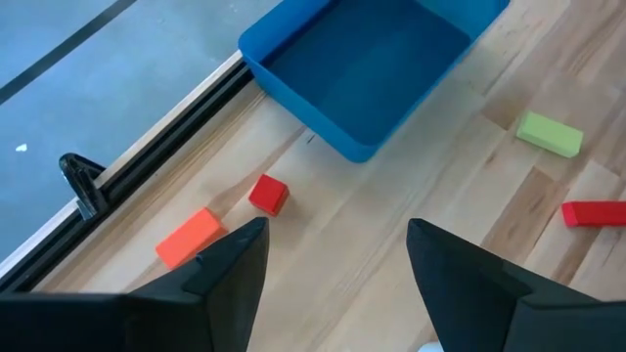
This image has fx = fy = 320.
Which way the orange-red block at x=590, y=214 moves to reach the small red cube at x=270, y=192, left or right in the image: left.
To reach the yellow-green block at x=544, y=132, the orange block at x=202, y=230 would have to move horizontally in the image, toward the right.
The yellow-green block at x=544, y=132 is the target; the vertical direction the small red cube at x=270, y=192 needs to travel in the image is up.
